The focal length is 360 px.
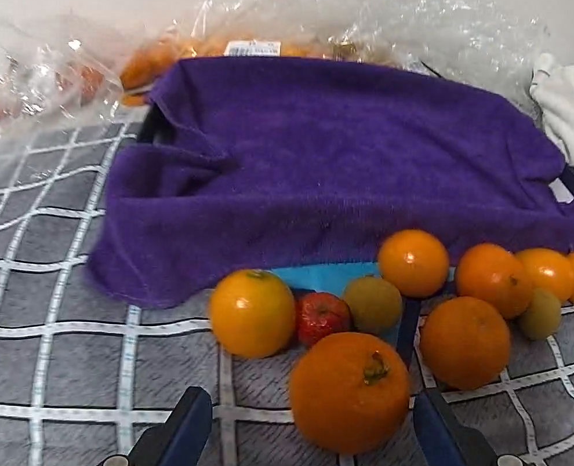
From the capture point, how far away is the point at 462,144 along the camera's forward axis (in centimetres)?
27.4

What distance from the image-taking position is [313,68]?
29.8 cm

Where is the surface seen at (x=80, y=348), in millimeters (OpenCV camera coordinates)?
(-90, 45, 129)

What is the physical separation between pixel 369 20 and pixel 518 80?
0.726 feet

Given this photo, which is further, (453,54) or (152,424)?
(453,54)

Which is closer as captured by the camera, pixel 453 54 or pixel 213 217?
pixel 213 217

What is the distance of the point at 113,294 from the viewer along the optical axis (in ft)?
0.491

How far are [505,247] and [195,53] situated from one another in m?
0.345

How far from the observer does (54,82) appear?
0.249 m

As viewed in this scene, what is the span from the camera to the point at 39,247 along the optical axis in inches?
6.55

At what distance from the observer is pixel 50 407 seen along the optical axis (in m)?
0.108

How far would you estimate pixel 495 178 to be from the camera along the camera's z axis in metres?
0.234

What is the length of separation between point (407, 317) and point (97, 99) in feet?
0.959

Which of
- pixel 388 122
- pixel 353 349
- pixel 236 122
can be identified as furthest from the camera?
pixel 388 122

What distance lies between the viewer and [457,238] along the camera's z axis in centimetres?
16.4

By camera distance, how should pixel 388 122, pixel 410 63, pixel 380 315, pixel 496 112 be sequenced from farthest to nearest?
pixel 410 63 → pixel 496 112 → pixel 388 122 → pixel 380 315

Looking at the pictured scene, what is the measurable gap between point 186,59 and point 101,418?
279 millimetres

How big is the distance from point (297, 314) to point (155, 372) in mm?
62

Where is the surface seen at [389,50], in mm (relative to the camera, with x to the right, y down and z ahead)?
(106, -208, 347)

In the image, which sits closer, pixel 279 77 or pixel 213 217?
pixel 213 217

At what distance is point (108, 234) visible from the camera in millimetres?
149

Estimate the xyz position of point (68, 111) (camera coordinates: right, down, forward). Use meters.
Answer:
(-0.186, -0.113, 0.252)

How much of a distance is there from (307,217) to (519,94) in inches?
17.27
